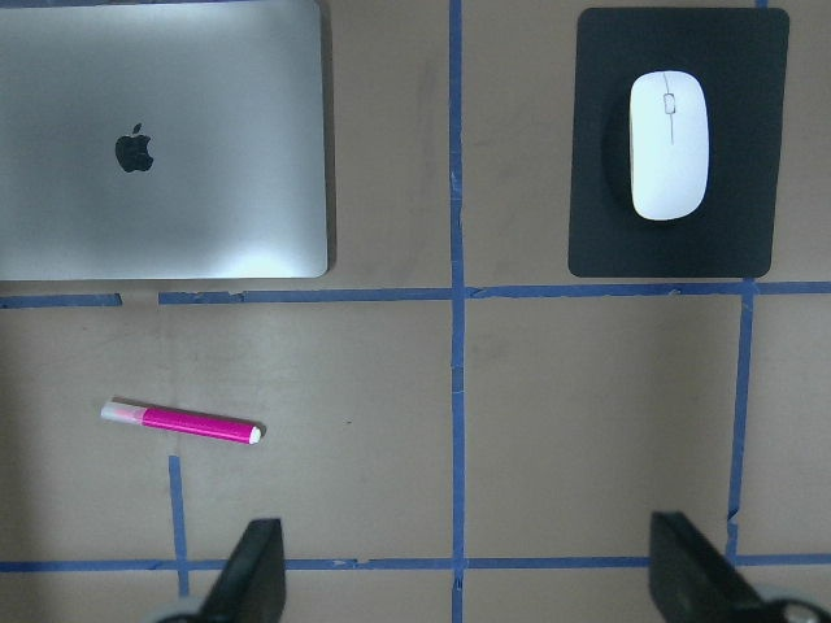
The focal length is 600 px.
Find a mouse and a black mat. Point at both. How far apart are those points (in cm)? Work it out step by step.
Mouse: pixel (669, 143), depth: about 44.6 cm
Black mat: pixel (740, 234), depth: about 48.2 cm
Difference across the image: about 9.6 cm
Depth difference = 48.2 - 44.6 = 3.6 cm
Straight-line distance = sqrt(difference across the image^2 + depth difference^2) = sqrt(9.6^2 + 3.6^2) = 10.3 cm
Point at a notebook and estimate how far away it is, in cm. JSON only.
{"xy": [169, 143], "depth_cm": 46.9}
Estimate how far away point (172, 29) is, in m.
0.457
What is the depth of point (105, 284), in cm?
48.7
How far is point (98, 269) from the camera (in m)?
0.483
